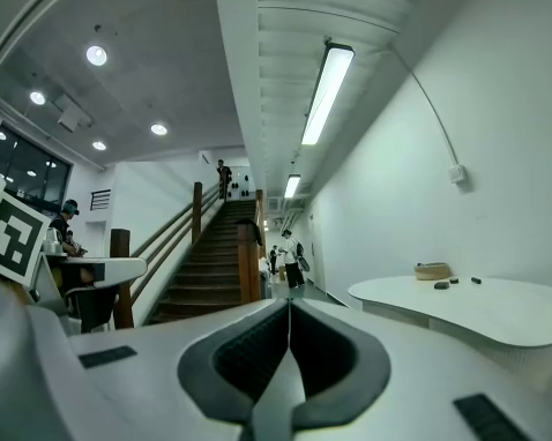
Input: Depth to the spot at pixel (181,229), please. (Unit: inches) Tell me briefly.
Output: The depth of the spot at pixel (181,229) is 119.9 in.
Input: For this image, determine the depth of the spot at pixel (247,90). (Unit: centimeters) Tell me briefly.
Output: In this image, the depth of the spot at pixel (247,90) is roughly 131.4 cm.
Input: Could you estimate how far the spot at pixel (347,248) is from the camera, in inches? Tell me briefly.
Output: The camera is separated from the spot at pixel (347,248) by 93.9 in.
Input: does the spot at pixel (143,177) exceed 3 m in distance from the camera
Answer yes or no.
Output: No.
